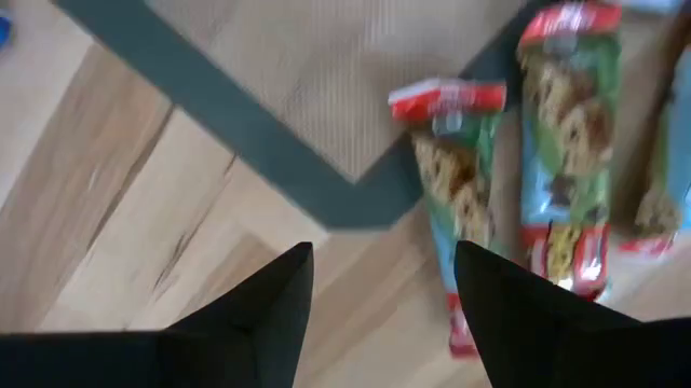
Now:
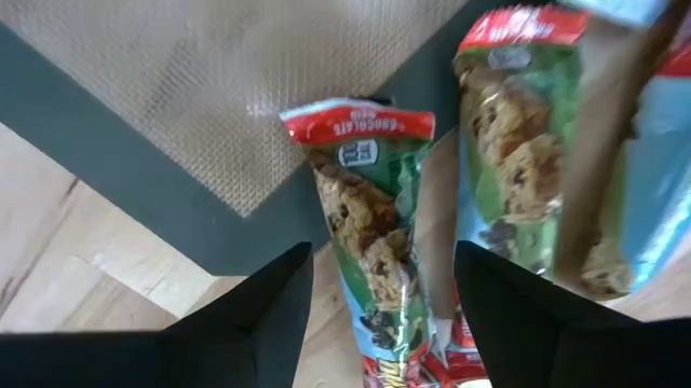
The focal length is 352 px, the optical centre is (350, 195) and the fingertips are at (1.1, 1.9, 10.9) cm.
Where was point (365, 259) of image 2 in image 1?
[454, 203]
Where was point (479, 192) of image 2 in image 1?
[541, 150]
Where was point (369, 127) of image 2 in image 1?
[454, 104]
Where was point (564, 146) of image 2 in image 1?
[610, 108]
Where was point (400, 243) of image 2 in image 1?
[481, 191]
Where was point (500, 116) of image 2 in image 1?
[555, 89]
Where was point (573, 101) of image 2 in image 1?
[616, 74]
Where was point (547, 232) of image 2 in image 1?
[602, 178]
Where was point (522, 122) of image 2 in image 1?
[573, 92]
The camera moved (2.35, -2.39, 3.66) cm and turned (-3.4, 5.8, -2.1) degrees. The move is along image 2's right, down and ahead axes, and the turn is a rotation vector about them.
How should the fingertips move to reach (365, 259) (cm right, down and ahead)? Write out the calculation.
In image 1: (454, 203)
Lens distortion: small
With the camera's turn undone = (454, 203) rotated by (3.4, -5.8, 2.1) degrees = (416, 185)
Disparity in y = 185 - 259 = -74 px
Pixels from centre = 185 - 195 = -10 px
Depth = (focal length * move down - pixels from centre * move ahead) / disparity = (352 * (-2.39) - (-10) * 3.66) / (-74) = (-841.28 - (-36.6)) / (-74) = -804.68 / (-74) = 10.9 cm
Right of the camera = (x - centre x) * depth / focal length = (365 - 350) * 10.9 / 352 = 0.5 cm
Down from the camera = (y - centre y) * depth / focal length = (259 - 195) * 10.9 / 352 = 2.0 cm
Offset = (right, down, depth) - fingertips = (0.5, 2.0, 10.9) - (1.1, 1.9, 10.9) = (-0.6, 0.1, 0.0) cm
Between the fingers? yes
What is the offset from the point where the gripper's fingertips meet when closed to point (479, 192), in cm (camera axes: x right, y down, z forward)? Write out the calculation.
In image 1: (541, 150)
Lens distortion: small
With the camera's turn undone = (541, 150) rotated by (3.4, -5.8, 2.1) degrees = (500, 137)
Disparity in y = 137 - 192 = -55 px
Pixels from centre = 137 - 195 = -58 px
Depth = (focal length * move down - pixels from centre * move ahead) / disparity = (352 * (-2.39) - (-58) * 3.66) / (-55) = (-841.28 - (-212.28)) / (-55) = -629 / (-55) = 11.4 cm
Right of the camera = (x - centre x) * depth / focal length = (479 - 350) * 11.4 / 352 = 4.2 cm
Down from the camera = (y - centre y) * depth / focal length = (192 - 195) * 11.4 / 352 = -0.1 cm
Offset = (right, down, depth) - fingertips = (4.2, -0.1, 11.4) - (1.1, 1.9, 10.9) = (3.1, -2.0, 0.5) cm
Between the fingers? maybe
